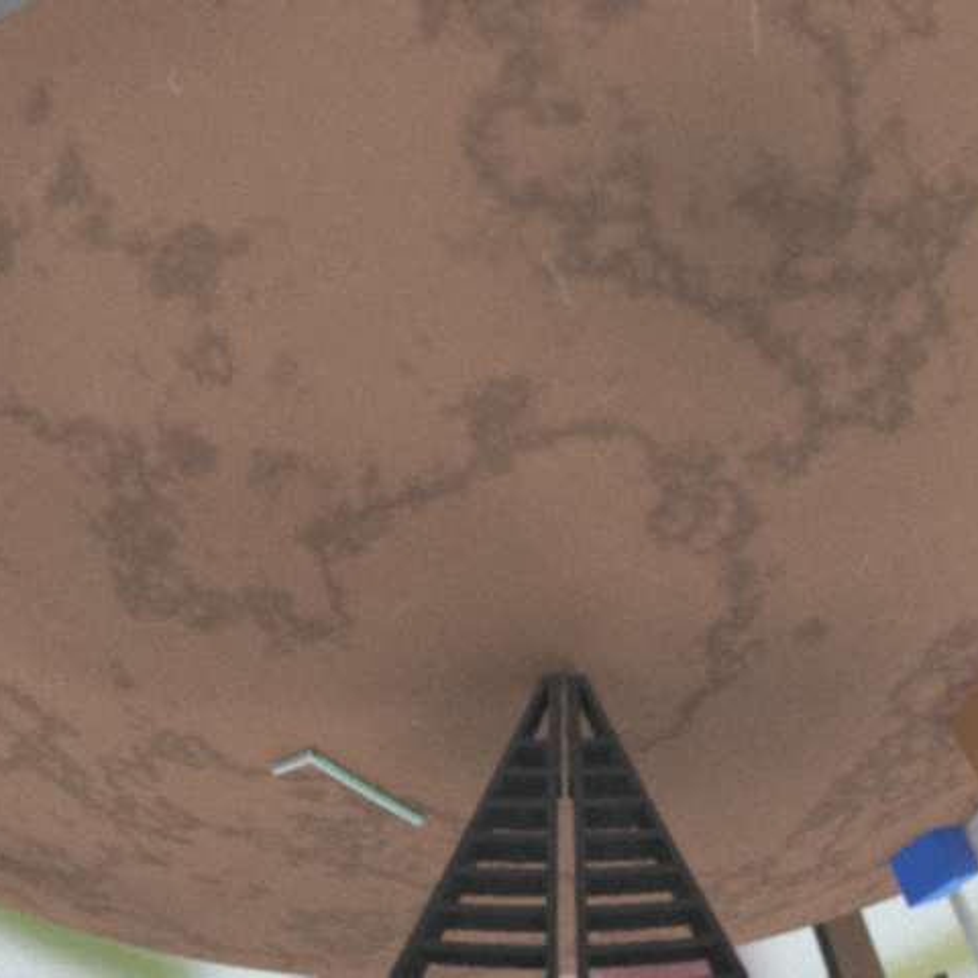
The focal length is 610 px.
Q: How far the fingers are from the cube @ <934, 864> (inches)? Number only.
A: 11.4
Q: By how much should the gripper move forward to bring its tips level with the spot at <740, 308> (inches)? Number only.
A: 0.2
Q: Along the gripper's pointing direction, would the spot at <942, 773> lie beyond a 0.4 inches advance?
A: Yes
